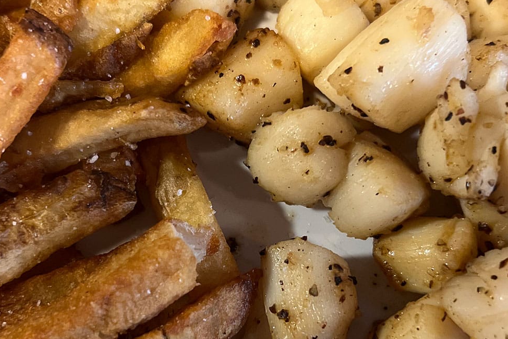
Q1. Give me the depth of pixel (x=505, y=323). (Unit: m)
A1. 0.161 m

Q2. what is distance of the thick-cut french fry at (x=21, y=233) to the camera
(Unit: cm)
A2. 16.1 cm

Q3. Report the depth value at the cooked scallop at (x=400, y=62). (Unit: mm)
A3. 169 mm

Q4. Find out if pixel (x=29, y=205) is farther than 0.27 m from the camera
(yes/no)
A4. No

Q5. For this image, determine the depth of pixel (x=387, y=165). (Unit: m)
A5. 0.178 m

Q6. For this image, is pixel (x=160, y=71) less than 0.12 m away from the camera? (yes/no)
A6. No

